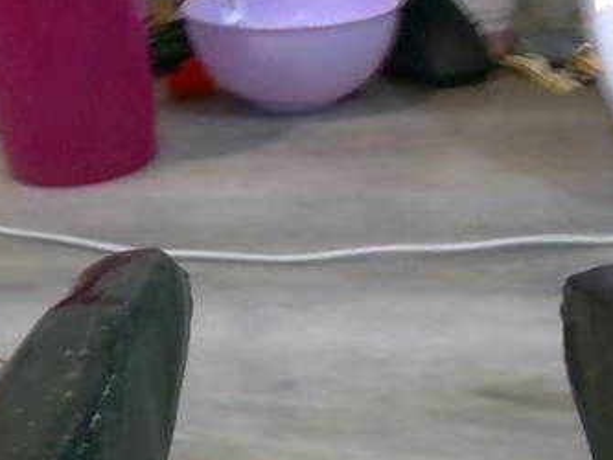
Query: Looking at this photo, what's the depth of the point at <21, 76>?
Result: roughly 37.6 cm
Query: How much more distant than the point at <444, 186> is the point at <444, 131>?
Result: roughly 6.8 cm
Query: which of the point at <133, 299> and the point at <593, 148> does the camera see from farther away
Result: the point at <593, 148>
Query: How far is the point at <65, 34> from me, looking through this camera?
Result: roughly 36.8 cm
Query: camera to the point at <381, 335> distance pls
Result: roughly 26.3 cm
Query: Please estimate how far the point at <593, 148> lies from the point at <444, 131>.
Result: roughly 8.5 cm
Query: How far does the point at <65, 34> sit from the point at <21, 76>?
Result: roughly 3.2 cm
